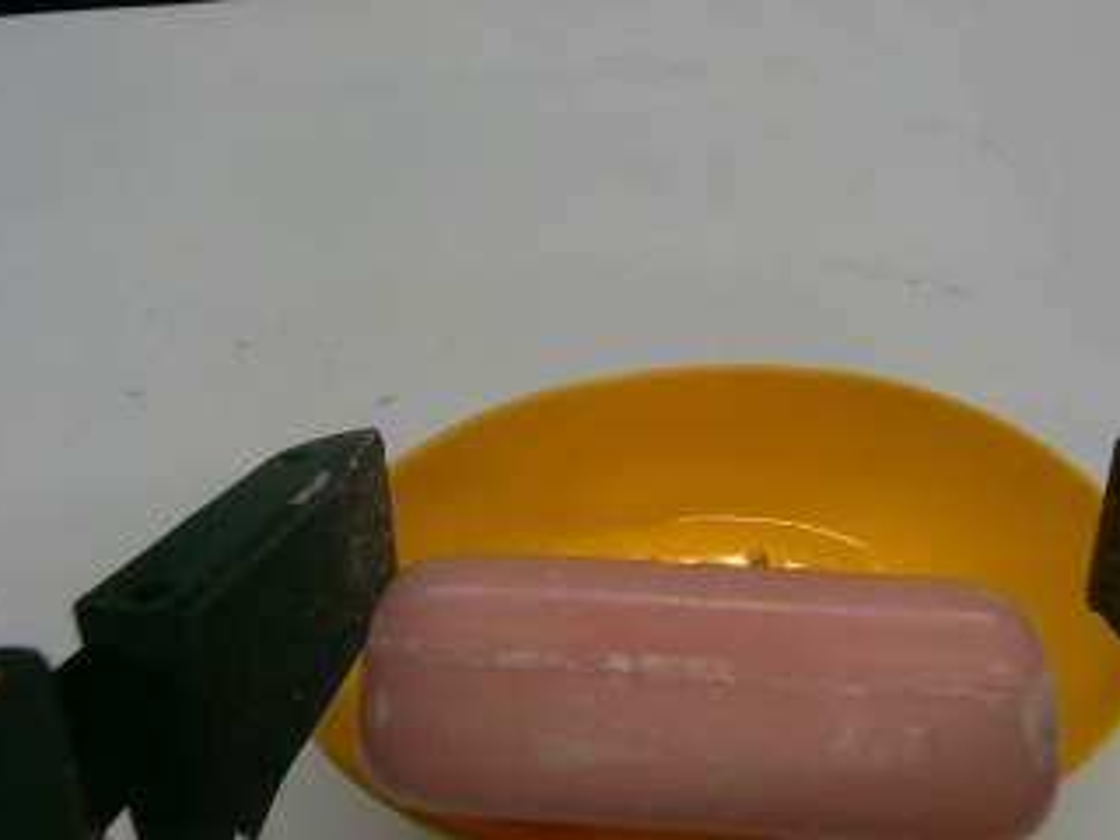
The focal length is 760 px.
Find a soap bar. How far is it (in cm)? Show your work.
Position in the image: (600, 691)
Endpoints: (366, 678), (1054, 719)
Apparent span = √((1054 − 366)² + (719 − 678)²) = 689 px
Real span ≈ 6.6 cm
Distance = focal length × real span ÷ apparent span = 760 × 6.6 ÷ 689 = 7.3 cm
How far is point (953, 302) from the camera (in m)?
0.217
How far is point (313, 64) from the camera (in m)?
0.265
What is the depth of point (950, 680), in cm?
7.1
